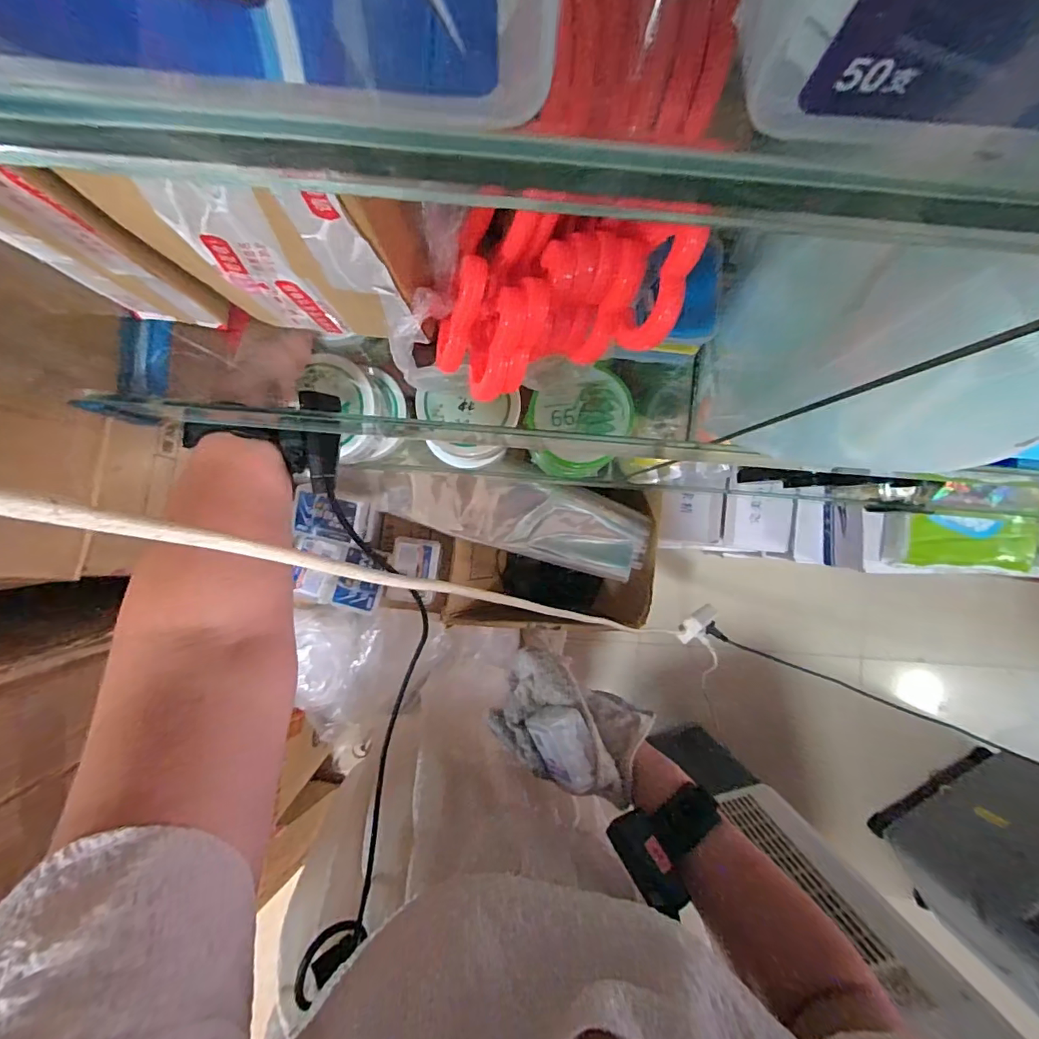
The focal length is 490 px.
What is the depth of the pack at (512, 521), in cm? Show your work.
Endpoints: (381, 476), (646, 548)
True size ≈ 38.0 cm
Size in pixels = sqrt((646 - 381)^2 + (548 - 476)^2) = 275 px
Depth = focal length * true size / size in pixels = 490 * 38.0 / 275 = 67.7 cm
